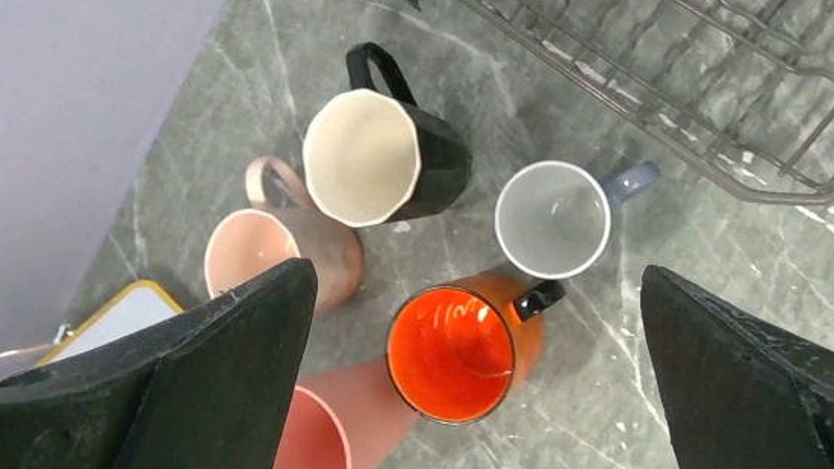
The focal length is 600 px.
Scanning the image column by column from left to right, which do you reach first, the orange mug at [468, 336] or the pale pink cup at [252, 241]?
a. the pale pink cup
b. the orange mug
a
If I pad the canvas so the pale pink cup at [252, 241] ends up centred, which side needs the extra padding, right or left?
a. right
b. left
b
